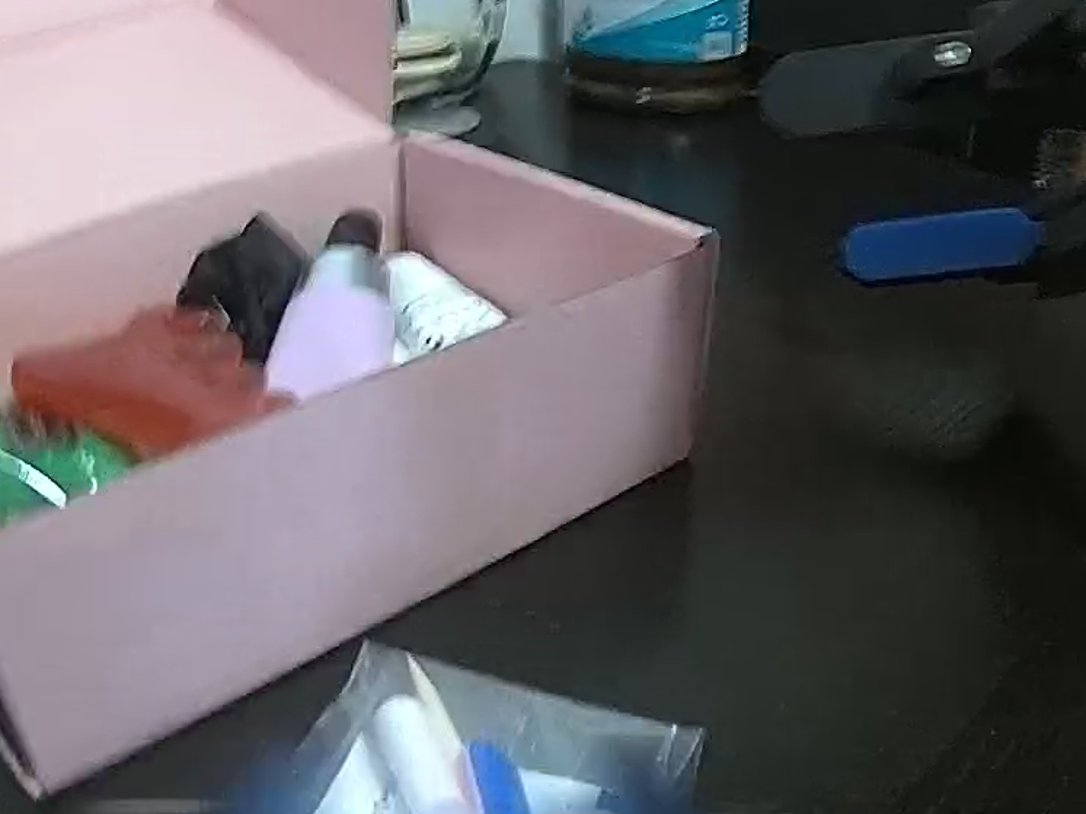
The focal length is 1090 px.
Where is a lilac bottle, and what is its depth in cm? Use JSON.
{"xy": [338, 329], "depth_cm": 26.4}
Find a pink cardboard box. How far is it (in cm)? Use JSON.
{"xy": [15, 107], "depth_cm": 29.3}
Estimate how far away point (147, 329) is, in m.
0.26
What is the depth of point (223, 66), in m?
0.32
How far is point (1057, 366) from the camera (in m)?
0.30
